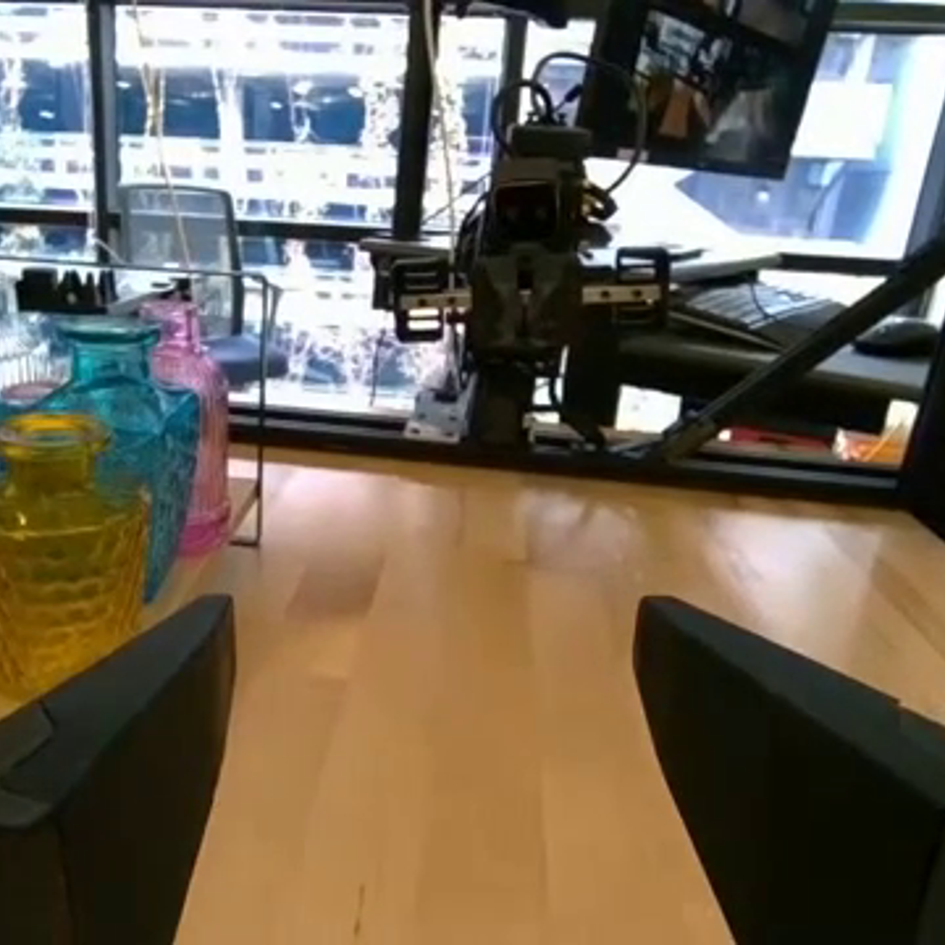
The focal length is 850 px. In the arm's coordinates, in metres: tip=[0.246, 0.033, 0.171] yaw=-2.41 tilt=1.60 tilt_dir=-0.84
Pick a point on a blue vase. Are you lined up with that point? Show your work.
Blue vase: at (150, 410)
Where the gripper would land if lowered straight down: below the image
Gap right in the image ≈ -0.098 m
Gap up in the image ≈ 0.267 m
Image right, in the arm's axes = (cos(yaw), sin(yaw)) = (cos(-2.41), sin(-2.41)) = (-0.744, -0.668)
Image up, in the arm's axes = (-sin(yaw), cos(yaw)) = (0.668, -0.744)
Move = gap right × image right + gap up × image up = -0.098 × (-0.744, -0.668) + 0.267 × (0.668, -0.744) = (0.251, -0.133) m
New position = tip + move = (0.246, 0.033) + (0.251, -0.133) = (0.497, -0.100) m
Distance to move = √(0.251² + (-0.133)²) = 0.284 m
Lined up (within 0.02 m)? 0.284 ≥ 0.02, so no
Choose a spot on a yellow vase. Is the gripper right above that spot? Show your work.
Yellow vase: at (51, 526)
Where the gripper would land if lowered straight down: below the image
Gap right in the image ≈ -0.121 m
Gap up in the image ≈ 0.200 m
Image right, in the arm's axes = (cos(yaw), sin(yaw)) = (cos(-2.41), sin(-2.41)) = (-0.744, -0.668)
Image up, in the arm's axes = (-sin(yaw), cos(yaw)) = (0.668, -0.744)
Move = gap right × image right + gap up × image up = -0.121 × (-0.744, -0.668) + 0.200 × (0.668, -0.744) = (0.224, -0.068) m
New position = tip + move = (0.246, 0.033) + (0.224, -0.068) = (0.470, -0.035) m
Distance to move = √(0.224² + (-0.068)²) = 0.234 m
Lined up (within 0.02 m)? 0.234 ≥ 0.02, so no
